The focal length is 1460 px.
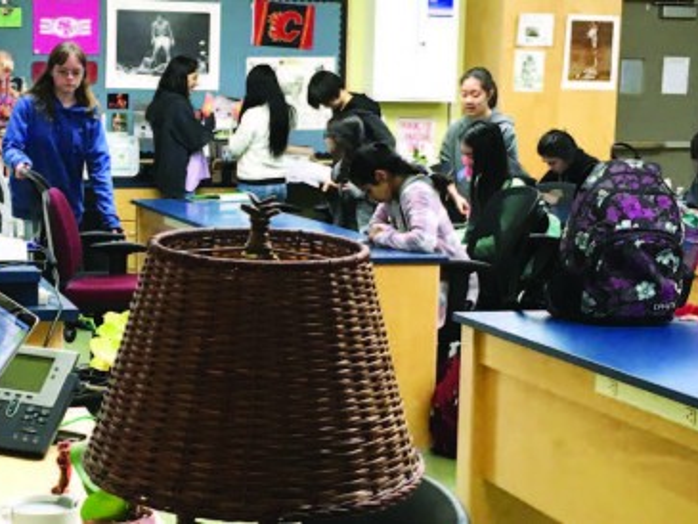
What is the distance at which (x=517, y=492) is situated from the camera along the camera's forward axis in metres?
3.58

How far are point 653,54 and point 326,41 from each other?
231cm

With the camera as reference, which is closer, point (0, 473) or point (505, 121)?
point (0, 473)

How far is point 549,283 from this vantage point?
364cm

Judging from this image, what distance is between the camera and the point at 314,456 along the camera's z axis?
1246 millimetres

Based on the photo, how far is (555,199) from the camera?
22.3 feet

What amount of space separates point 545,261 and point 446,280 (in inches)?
13.4

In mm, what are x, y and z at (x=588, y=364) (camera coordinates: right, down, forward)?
(497, 215, 3130)

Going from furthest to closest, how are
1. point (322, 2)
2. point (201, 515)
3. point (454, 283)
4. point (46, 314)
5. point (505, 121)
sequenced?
point (322, 2) → point (505, 121) → point (454, 283) → point (46, 314) → point (201, 515)

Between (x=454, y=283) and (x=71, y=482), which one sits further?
(x=454, y=283)

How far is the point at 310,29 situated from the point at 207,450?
24.8 ft

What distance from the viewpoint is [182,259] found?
4.13 feet

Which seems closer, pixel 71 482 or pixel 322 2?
pixel 71 482

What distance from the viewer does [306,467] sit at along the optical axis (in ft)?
4.07

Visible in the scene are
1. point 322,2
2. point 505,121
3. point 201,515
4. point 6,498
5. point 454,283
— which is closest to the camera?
point 201,515

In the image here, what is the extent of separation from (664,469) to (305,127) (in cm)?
588

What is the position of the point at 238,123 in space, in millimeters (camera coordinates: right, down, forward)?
(-643, -805, 8449)

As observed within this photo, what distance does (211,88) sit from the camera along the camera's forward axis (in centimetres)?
849

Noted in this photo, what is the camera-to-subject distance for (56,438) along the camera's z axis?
8.46 feet

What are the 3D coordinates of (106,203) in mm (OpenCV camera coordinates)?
(-1015, -245, 6042)

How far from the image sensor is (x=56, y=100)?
5.67 meters

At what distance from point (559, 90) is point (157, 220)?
2.90 metres

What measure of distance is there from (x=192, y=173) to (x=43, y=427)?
18.3ft
